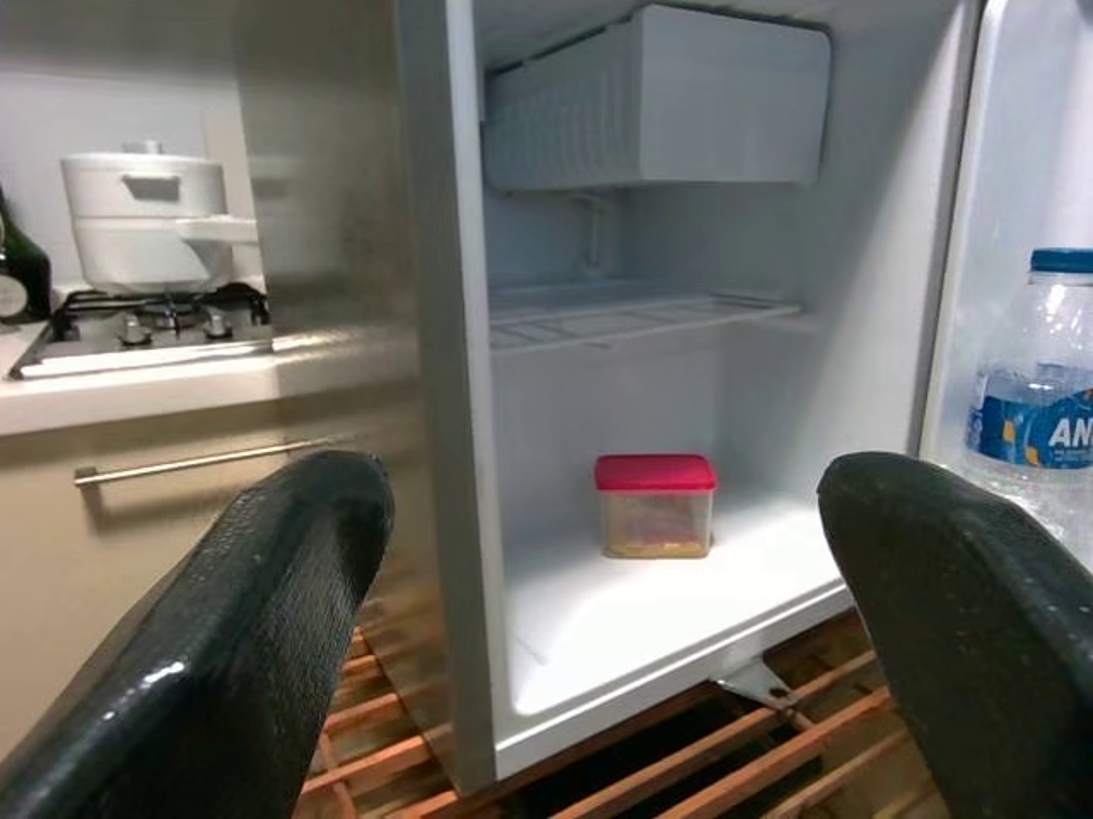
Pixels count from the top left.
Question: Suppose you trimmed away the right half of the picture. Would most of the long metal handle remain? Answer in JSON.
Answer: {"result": "yes"}

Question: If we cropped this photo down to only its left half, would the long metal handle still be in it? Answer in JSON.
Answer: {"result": "yes"}

